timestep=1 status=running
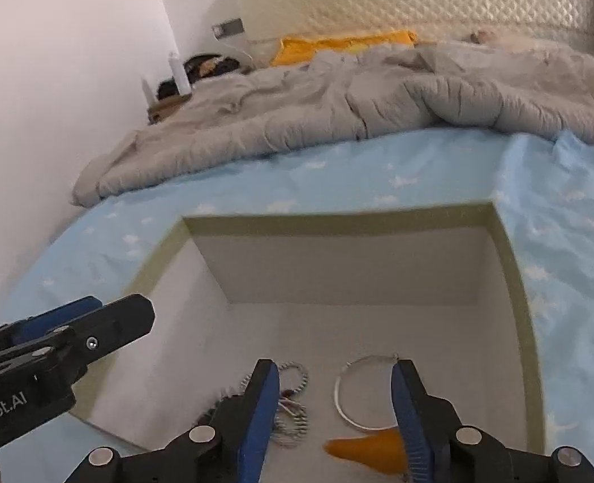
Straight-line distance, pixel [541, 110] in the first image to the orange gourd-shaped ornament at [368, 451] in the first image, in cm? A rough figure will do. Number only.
57
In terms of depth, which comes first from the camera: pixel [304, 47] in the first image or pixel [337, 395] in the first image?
pixel [337, 395] in the first image
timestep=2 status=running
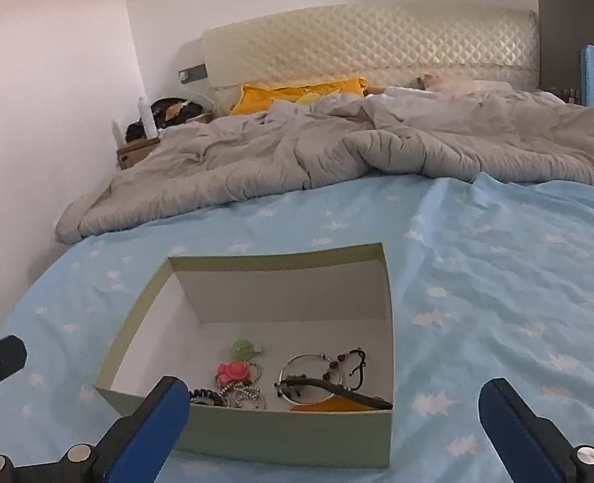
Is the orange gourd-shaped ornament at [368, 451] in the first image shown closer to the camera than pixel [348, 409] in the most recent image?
Yep
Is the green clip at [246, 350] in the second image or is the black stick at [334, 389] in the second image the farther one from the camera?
green clip
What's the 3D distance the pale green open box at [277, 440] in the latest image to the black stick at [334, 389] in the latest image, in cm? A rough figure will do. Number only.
6
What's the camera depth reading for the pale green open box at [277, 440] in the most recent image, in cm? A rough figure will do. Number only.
22
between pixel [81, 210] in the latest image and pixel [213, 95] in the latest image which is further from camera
pixel [213, 95] in the latest image
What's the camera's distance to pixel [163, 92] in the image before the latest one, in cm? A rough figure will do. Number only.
155
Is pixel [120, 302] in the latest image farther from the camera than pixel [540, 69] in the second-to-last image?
Nope
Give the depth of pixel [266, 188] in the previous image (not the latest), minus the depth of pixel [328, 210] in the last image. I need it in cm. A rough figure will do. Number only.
-11
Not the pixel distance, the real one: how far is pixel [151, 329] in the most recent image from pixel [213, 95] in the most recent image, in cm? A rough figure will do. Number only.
165
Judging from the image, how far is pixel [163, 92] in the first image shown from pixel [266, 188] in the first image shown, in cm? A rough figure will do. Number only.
139
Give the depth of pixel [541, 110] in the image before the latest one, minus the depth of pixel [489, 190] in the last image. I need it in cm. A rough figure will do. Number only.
-13
